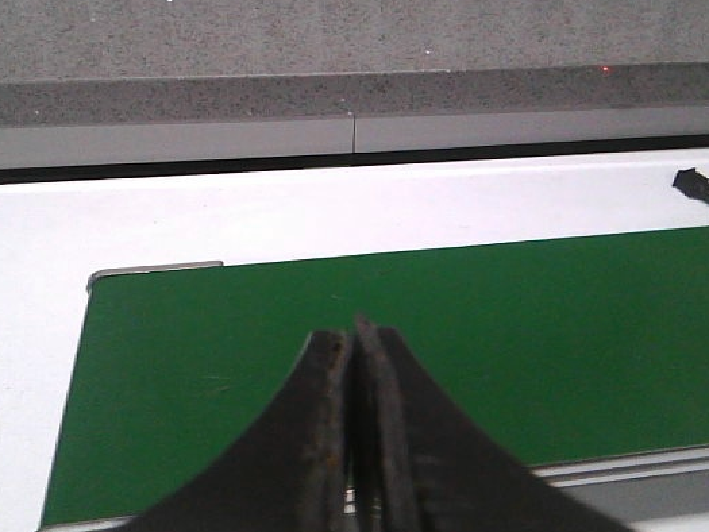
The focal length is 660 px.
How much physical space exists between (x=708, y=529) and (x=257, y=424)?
368 mm

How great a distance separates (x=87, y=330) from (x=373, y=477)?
312 millimetres

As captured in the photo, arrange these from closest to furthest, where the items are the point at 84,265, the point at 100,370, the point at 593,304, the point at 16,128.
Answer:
1. the point at 100,370
2. the point at 593,304
3. the point at 84,265
4. the point at 16,128

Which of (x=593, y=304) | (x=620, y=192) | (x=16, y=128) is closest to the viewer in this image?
(x=593, y=304)

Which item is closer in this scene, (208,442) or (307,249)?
(208,442)

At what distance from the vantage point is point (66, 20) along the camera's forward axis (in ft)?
1.91

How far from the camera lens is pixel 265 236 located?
529mm

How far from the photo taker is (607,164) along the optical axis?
609 millimetres

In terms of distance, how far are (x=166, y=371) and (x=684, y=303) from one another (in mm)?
294

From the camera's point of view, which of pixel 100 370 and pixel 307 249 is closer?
pixel 100 370

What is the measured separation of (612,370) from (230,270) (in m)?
0.22

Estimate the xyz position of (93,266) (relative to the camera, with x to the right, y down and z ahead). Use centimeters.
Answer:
(-19.6, 0.0, 50.0)

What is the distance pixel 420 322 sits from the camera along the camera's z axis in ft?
1.25

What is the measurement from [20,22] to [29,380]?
0.34 m

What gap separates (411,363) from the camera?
101 mm

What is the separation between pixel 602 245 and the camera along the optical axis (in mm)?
427

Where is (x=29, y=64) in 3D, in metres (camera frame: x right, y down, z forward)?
(-0.262, -0.162, 0.525)

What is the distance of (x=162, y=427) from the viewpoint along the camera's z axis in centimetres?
32.9

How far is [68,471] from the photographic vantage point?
1.022 ft

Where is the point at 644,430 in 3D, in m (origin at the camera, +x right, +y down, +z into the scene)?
(0.141, 0.079, 0.333)

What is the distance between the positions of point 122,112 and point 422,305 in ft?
1.02

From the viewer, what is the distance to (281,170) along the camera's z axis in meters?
0.59

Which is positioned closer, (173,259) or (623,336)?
(623,336)
